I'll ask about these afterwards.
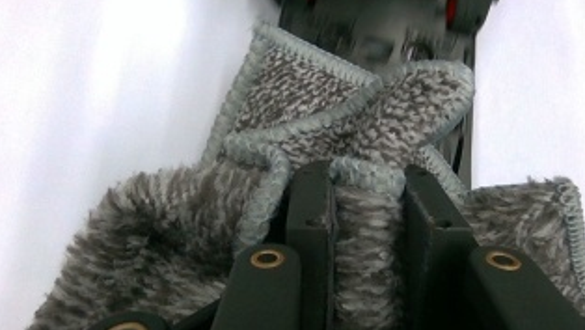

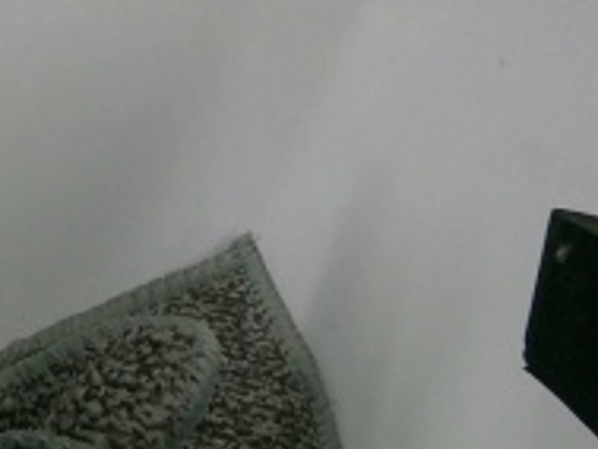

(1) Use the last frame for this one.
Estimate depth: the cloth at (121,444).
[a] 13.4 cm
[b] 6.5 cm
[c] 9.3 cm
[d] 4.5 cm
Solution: c
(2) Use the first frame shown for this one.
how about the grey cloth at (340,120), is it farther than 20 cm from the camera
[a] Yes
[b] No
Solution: b
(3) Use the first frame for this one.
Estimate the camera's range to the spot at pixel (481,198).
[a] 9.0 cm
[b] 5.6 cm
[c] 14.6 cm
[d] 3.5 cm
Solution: a
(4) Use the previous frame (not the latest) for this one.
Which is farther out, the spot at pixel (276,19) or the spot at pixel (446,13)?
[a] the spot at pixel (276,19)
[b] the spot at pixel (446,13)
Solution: a
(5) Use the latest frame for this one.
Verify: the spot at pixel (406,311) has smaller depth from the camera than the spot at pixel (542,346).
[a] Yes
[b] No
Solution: b
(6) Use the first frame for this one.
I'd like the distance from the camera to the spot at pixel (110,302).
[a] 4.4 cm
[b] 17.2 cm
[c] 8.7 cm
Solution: c
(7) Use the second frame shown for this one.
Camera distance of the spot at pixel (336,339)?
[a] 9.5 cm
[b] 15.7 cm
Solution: b
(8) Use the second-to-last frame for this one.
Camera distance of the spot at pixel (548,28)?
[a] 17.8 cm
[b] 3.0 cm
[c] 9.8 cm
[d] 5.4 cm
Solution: a
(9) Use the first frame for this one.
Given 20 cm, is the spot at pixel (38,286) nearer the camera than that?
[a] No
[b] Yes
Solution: b
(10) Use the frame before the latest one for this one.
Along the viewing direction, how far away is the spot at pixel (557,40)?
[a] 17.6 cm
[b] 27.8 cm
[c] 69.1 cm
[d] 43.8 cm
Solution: a
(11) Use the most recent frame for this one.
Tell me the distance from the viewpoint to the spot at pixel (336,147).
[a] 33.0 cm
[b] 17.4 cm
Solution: b
